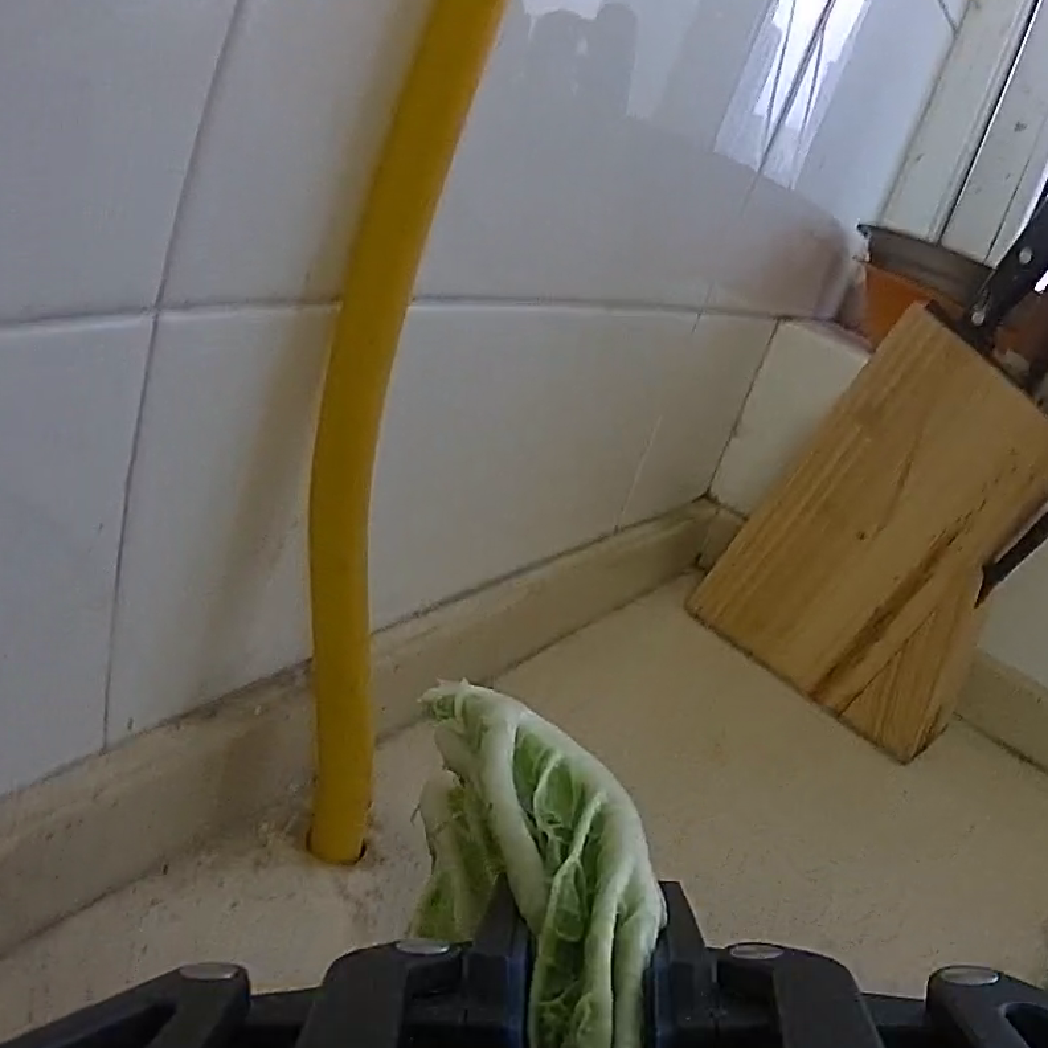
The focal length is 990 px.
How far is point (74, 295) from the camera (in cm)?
17.9
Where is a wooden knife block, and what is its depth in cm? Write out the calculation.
Position in the image: (912, 522)
Edges: (798, 456), (987, 590)
Size in pixels = sqrt((987 - 798)^2 + (590 - 456)^2) = 232 px
Real size: about 12.2 cm
Distance from the camera = focal length * real size / size in pixels = 990 * 12.2 / 232 = 52.1 cm
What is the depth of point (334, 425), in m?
0.260
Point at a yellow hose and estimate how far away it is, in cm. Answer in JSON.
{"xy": [383, 336], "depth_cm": 25.1}
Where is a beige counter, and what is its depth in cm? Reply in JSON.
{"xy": [793, 799], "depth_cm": 44.7}
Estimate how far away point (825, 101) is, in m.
0.453
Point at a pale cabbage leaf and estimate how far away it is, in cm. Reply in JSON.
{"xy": [568, 879], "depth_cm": 12.9}
